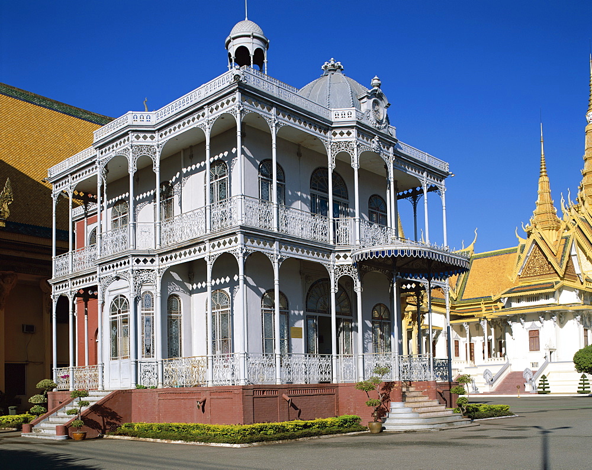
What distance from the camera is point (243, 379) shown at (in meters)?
18.5

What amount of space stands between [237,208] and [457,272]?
9.29 metres

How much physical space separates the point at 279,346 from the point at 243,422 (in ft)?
9.23

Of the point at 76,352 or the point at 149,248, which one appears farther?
the point at 76,352

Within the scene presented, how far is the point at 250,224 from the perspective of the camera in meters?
19.9

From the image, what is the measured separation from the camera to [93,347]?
29500 mm

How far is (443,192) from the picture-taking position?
89.1ft

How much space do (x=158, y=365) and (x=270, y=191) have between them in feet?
21.7

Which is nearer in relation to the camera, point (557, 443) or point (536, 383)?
point (557, 443)

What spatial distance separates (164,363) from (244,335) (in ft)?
12.8

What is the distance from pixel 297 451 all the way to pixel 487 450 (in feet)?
13.7

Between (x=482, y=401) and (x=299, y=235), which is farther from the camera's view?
(x=482, y=401)

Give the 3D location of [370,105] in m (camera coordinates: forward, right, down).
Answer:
(25.02, 2.70, -4.72)

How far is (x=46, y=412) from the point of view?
23.1 metres

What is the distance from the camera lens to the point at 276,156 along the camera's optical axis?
22.1 m

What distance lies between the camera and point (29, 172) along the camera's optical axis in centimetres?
3359

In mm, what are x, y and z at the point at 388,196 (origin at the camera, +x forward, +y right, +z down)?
(24938, 3362, -1397)

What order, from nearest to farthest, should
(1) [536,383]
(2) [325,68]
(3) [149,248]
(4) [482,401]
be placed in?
(3) [149,248]
(2) [325,68]
(4) [482,401]
(1) [536,383]

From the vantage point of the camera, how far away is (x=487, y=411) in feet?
80.2

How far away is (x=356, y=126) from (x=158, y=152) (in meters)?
6.56

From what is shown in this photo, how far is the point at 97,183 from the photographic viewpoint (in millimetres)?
24609

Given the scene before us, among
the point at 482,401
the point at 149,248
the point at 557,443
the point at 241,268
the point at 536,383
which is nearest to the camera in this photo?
the point at 557,443

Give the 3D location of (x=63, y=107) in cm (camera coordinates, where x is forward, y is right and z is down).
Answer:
(3881, -1312, -722)
